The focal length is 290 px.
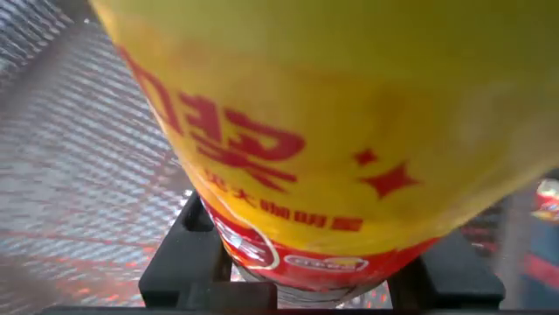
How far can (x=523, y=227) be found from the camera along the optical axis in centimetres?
18.5

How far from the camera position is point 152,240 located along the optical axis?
28.2 cm
